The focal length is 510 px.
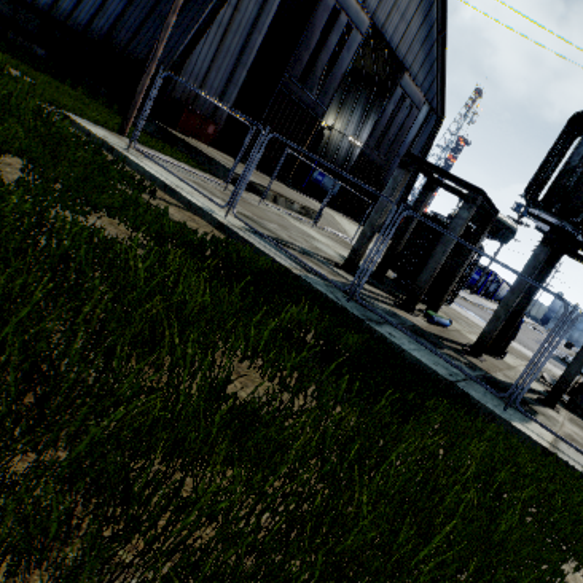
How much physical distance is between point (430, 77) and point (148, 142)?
89.3 feet

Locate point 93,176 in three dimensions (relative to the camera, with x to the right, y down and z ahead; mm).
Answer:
(-3193, -1839, 9268)

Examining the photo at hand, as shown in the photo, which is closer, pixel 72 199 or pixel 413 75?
pixel 72 199

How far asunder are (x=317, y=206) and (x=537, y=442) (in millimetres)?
24476

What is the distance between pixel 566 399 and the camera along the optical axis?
45.8 ft

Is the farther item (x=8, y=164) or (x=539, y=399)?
(x=539, y=399)

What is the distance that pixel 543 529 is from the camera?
4.94 m

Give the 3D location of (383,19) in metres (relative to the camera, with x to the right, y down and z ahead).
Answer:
(5.70, -15.89, 31.73)

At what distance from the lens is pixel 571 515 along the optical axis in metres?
5.26

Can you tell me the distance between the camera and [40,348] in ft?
10.3

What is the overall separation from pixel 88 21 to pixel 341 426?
27.1 meters

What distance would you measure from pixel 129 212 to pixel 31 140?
2.42 metres

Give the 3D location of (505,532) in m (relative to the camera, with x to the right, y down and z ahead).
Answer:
(1.80, 2.02, 3.87)

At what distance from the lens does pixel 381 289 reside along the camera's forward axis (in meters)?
15.1

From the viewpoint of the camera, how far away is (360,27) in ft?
100

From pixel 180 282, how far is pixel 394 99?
34886 millimetres

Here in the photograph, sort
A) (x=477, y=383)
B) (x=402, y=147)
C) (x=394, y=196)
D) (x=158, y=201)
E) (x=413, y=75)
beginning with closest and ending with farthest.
(x=477, y=383) → (x=158, y=201) → (x=394, y=196) → (x=413, y=75) → (x=402, y=147)

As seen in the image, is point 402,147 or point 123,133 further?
point 402,147

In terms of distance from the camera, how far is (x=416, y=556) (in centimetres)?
300

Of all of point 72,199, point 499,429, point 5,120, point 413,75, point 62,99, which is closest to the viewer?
point 499,429

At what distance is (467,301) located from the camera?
116 ft

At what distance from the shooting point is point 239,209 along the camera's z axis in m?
15.0

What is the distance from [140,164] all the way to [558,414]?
11419 millimetres
